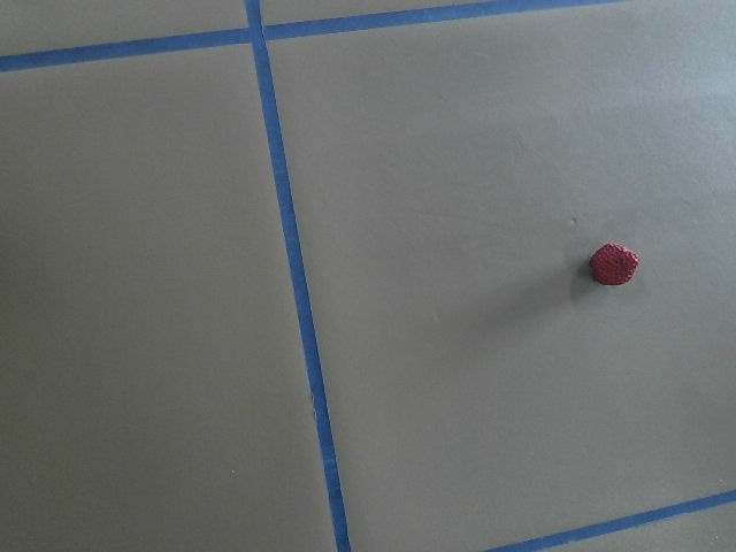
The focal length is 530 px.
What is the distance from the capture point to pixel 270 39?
0.36 m

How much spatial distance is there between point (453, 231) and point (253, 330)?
0.514 feet

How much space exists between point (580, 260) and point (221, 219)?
0.852ft

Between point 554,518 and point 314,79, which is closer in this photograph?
point 314,79

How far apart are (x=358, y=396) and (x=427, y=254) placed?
11.2cm

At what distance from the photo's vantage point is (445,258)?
383 millimetres

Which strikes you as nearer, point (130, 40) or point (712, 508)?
point (130, 40)

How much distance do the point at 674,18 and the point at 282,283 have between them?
35.2cm

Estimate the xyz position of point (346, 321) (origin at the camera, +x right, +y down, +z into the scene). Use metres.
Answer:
(-0.015, 0.030, 0.375)

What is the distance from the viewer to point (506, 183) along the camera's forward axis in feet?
1.27

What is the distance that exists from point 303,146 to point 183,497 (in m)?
0.25

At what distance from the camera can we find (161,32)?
13.88 inches

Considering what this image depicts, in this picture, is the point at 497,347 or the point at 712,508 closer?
the point at 497,347

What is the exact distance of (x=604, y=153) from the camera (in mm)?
395

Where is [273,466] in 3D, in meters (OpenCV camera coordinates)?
(-0.066, 0.130, 0.372)

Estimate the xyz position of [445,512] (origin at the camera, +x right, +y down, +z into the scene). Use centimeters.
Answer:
(5.6, 17.0, 38.9)

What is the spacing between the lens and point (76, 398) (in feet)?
1.16

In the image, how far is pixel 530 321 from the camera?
39.2cm

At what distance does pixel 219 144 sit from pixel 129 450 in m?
0.21

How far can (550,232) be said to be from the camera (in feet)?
1.29

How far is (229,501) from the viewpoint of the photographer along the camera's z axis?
0.37 m
